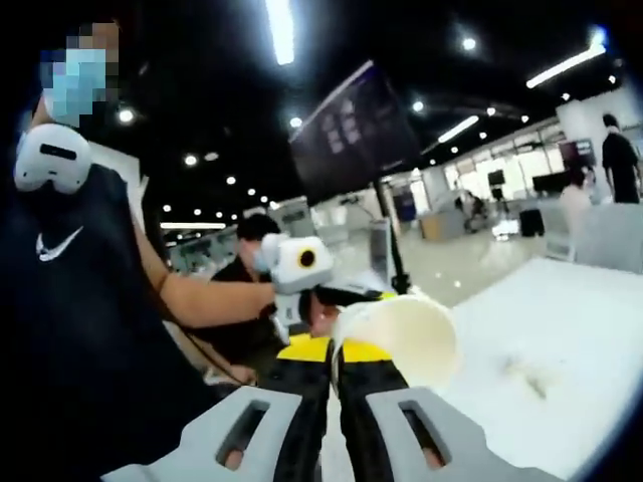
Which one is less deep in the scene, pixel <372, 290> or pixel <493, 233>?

Pixel <372, 290>, it seems.

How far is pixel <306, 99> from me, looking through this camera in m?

Pixel <306, 99> sits about 2.31 metres away.

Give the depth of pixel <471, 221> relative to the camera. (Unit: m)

I'd say 4.75 metres.

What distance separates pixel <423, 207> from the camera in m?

It's 5.67 metres away.

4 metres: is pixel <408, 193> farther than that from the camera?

yes

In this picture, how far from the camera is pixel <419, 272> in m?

3.66 metres, roughly.

